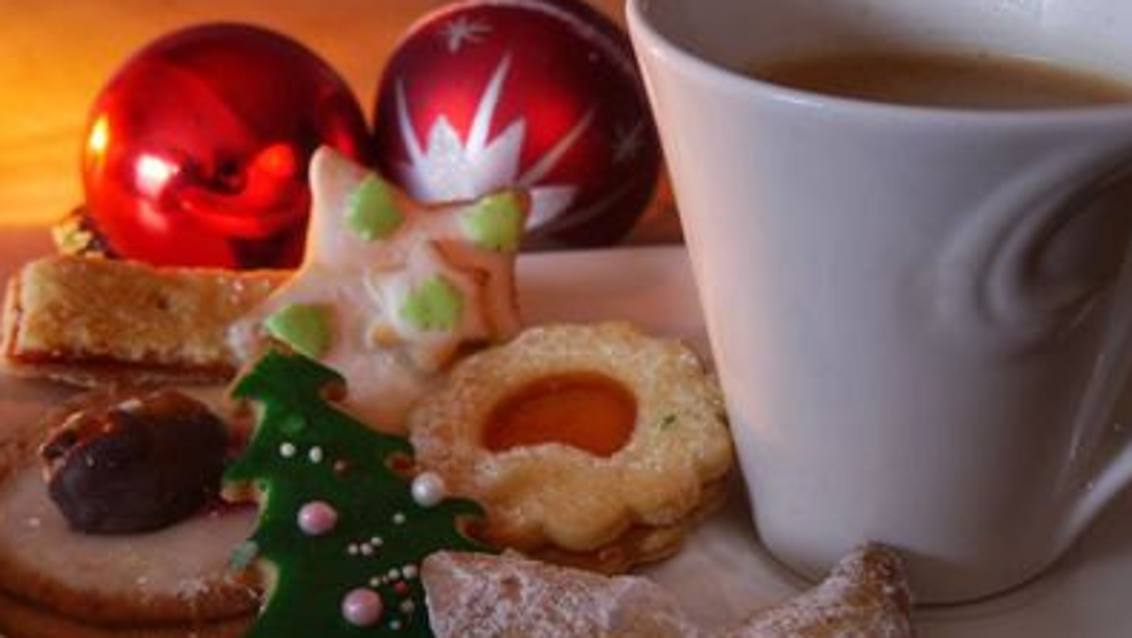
Q: Hey, how wide's the red christmas ornament near (212, 147) (centimetres)? Tell me briefly.
A: Looks like 5.5 centimetres.
Q: Hey, how wide's the star-shaped cookie near (393, 287) (centimetres)? Tell me briefly.
A: Looks like 5.5 centimetres.
Q: hey which is further back, the christmas tree cookie near (344, 579) or the layered wafer cookie near (124, 319)
Answer in a sentence.
A: The layered wafer cookie, it's more distant.
Q: What is the distance between the camera and the red christmas ornament near (212, 147) (centimetres)? Tell me briefly.
A: 47.5 centimetres or so.
